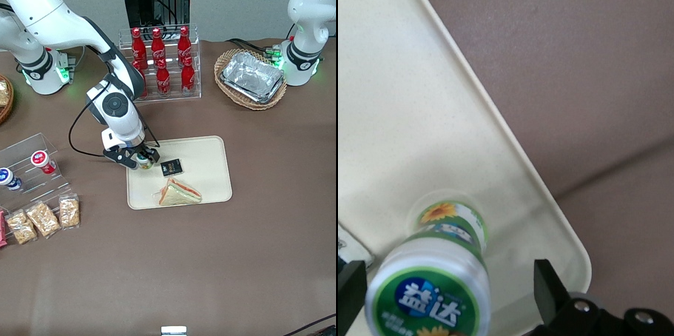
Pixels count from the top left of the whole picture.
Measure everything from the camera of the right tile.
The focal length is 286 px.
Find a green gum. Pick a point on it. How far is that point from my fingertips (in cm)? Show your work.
Where the fingertips would meet: pixel (452, 262), depth ≈ 15.5 cm
Green gum: pixel (430, 297), depth ≈ 11.4 cm
Forward = object depth - fingertip depth = 11.4 - 15.5 = -4.1 cm
Right of the fingertips ≈ -0.6 cm
Down from the fingertips ≈ 0.0 cm
Straight-line distance = √(forward² + right² + down²) = √((-4.1)² + (-0.6)² + 0.0²) = 4.1 cm
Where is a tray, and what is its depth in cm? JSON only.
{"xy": [379, 134], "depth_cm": 18.7}
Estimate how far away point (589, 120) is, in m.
0.182
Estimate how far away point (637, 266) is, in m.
0.196
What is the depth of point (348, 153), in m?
0.190
